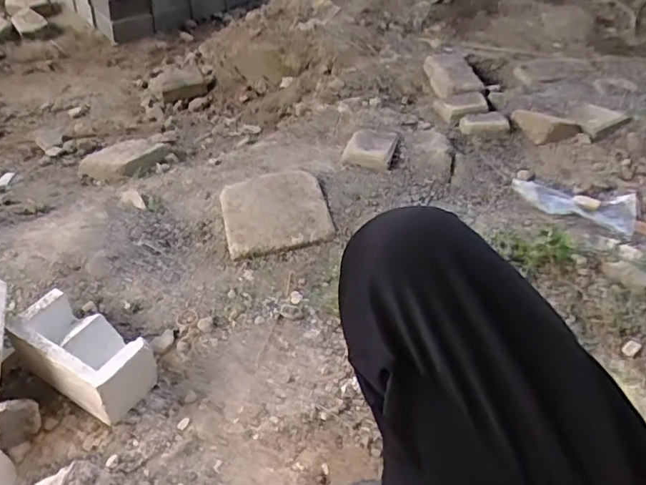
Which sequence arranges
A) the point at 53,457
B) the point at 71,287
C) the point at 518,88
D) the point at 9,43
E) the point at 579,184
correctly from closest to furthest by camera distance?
the point at 53,457 < the point at 71,287 < the point at 579,184 < the point at 518,88 < the point at 9,43

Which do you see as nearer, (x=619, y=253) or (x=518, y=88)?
(x=619, y=253)

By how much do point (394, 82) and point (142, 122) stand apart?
843 millimetres

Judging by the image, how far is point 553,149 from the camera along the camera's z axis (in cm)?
132.0

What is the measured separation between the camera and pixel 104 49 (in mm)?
2147

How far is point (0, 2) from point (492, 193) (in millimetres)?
2307

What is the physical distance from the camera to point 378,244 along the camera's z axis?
0.402 m

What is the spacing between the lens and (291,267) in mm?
962

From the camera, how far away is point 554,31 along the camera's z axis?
1.996 m

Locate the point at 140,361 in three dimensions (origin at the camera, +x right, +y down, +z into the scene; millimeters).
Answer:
(-261, 170, 747)

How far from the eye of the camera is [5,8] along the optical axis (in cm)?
223.9

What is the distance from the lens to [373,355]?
0.394 meters

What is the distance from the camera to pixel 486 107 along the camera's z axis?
140.3 cm

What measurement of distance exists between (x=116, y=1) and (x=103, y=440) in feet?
6.347

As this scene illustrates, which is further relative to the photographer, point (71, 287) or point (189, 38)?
point (189, 38)

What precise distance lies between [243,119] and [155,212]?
0.641 m

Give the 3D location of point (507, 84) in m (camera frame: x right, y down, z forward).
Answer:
(0.538, -0.463, 1.599)

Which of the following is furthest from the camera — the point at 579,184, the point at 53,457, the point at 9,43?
the point at 9,43

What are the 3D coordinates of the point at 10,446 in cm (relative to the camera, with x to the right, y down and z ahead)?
(-43.5, 28.3, 71.5)

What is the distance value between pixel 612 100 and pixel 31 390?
1539mm

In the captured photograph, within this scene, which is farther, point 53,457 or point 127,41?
point 127,41

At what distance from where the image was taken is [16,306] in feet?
3.007

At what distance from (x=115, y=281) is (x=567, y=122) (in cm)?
113.6
